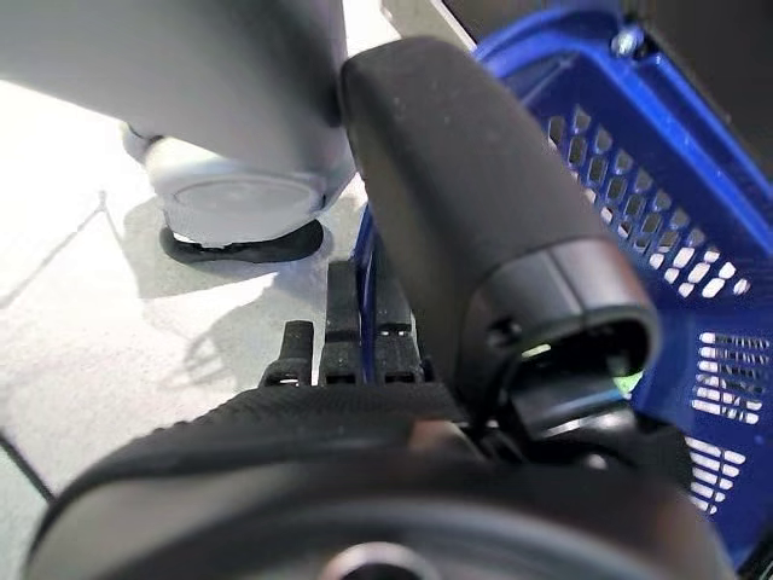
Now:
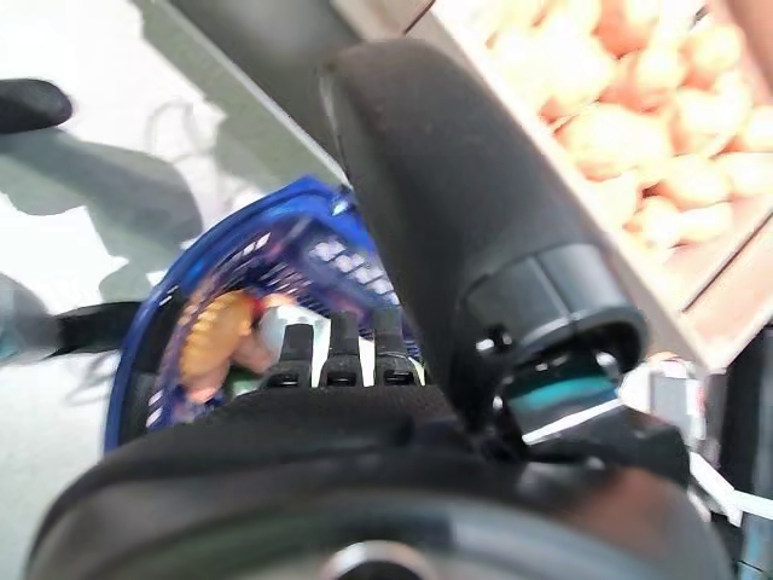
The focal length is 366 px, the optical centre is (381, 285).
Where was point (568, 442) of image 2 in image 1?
on the gripper
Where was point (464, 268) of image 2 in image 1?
on the gripper
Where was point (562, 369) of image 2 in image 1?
on the gripper
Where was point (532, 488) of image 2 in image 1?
on the gripper
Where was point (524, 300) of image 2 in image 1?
moved
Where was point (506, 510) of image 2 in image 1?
on the gripper
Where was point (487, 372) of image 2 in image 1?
on the gripper
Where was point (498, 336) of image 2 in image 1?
on the gripper
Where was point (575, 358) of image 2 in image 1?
on the gripper
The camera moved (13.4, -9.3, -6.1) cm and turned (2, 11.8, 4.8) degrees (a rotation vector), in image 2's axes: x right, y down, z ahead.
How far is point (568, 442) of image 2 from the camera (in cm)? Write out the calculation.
Same point in image 1: it moves with the camera, so can't triangulate
Depth by eye ~ 5.4 cm
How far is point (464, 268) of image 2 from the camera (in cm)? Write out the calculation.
Same point in image 1: it moves with the camera, so can't triangulate
Depth by eye ~ 5.6 cm
